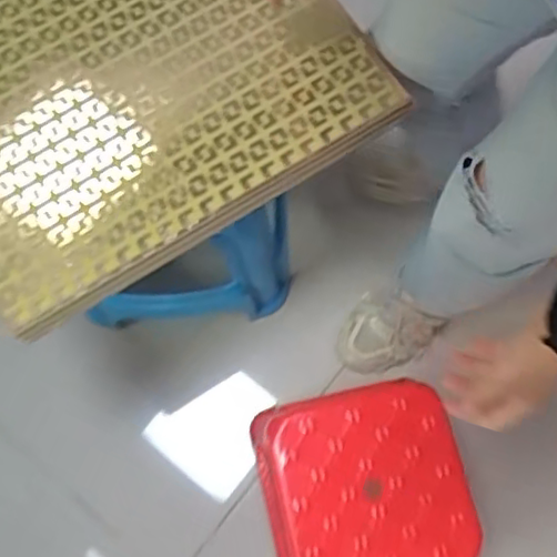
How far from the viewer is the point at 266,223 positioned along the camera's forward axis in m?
1.06

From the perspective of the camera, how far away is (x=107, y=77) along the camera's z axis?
31.68 inches

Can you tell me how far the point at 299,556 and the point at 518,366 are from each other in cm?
47.1

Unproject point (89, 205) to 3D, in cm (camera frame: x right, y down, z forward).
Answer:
(-20.3, -7.8, 76.5)

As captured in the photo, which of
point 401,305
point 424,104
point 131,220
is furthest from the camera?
point 401,305

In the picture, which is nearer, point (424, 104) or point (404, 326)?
point (424, 104)

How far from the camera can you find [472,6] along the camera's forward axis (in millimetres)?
705

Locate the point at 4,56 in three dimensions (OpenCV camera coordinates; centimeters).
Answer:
(-31.4, -25.5, 81.1)

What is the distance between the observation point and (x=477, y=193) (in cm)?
73.3

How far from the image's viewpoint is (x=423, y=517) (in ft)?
2.98

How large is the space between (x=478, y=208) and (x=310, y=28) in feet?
0.93

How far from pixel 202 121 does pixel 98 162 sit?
0.404 ft

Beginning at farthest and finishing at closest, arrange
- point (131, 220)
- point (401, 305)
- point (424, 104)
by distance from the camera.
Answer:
point (401, 305)
point (424, 104)
point (131, 220)

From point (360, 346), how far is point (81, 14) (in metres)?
0.63

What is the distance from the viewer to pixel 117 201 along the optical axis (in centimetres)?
77.4

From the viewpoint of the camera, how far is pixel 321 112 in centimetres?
79.0

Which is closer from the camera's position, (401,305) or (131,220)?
(131,220)

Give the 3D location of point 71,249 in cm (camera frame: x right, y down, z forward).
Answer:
(-21.8, -3.1, 75.2)

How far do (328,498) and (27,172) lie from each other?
53.4 cm

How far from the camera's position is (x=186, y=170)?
2.557ft

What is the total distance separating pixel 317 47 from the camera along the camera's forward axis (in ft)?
2.66

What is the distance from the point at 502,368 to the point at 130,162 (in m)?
0.44
